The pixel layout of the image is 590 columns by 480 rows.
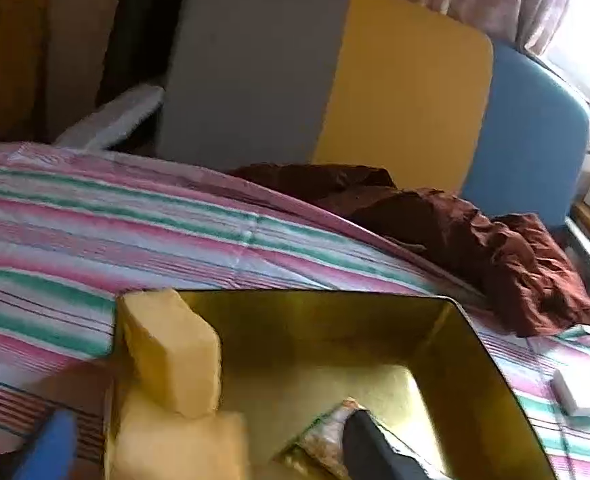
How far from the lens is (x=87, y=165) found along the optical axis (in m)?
0.475

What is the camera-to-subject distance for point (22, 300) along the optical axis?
271mm

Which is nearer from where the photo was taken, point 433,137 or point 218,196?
point 218,196

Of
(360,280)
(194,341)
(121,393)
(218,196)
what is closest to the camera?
(121,393)

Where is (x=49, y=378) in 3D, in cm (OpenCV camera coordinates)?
(-15.8, 8.9, 22.6)

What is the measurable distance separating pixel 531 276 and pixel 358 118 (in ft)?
1.932

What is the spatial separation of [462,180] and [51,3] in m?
1.294

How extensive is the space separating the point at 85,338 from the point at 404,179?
846 millimetres

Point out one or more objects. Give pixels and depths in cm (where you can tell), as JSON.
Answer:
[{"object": "brown cloth", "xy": [465, 238], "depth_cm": 45.6}, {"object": "gold tray", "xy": [469, 379], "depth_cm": 30.3}, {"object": "yellow sponge", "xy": [173, 476], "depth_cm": 15.2}, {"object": "white block", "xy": [580, 391]}]

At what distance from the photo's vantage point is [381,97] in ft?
2.983

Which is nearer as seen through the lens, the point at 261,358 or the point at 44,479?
the point at 44,479

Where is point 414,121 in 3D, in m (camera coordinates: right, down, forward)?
(0.289, -0.280, 0.925)

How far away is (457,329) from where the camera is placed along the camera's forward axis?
32.6 centimetres

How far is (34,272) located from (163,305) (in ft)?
0.523

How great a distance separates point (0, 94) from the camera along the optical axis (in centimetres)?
88.6

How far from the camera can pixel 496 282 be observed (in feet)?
1.438

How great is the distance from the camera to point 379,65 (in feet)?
2.917

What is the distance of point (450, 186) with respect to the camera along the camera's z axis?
973mm
